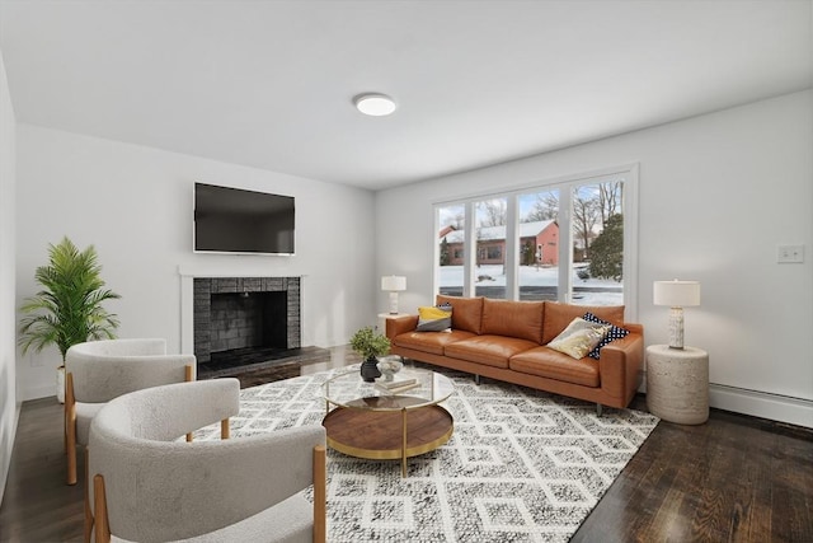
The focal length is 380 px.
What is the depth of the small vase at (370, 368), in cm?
285.2
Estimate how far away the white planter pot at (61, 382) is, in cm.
340.4
